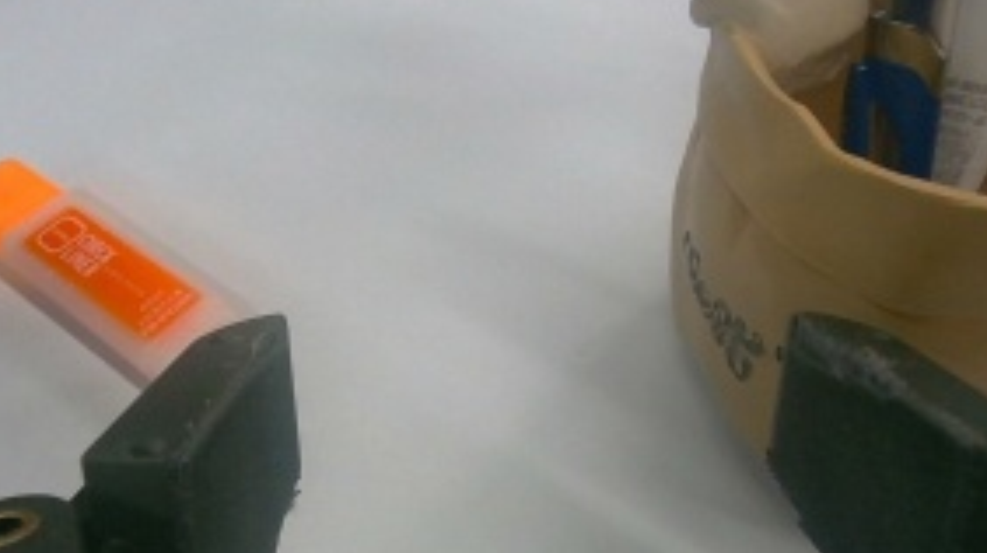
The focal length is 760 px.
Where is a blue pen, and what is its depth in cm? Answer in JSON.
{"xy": [894, 92], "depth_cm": 11.4}
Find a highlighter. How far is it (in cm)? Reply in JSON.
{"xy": [113, 288], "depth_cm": 19.3}
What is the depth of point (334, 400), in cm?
17.9
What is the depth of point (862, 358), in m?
0.083
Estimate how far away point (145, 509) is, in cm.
6.8
